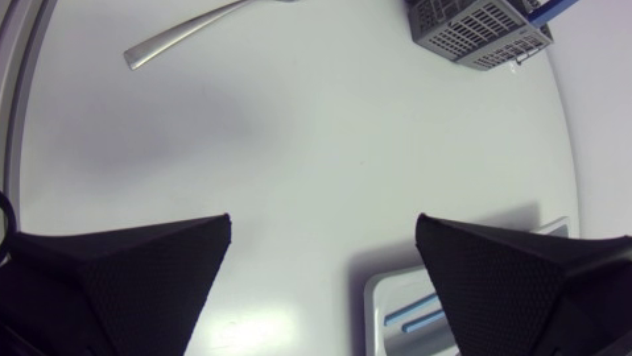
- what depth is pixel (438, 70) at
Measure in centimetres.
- 30.7 cm
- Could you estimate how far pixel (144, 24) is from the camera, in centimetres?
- 18.1 cm
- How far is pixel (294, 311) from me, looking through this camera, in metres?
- 0.208 m
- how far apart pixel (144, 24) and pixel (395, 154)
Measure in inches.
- 9.4 in
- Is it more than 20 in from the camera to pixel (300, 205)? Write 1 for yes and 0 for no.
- 0
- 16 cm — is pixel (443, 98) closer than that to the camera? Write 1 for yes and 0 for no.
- 0
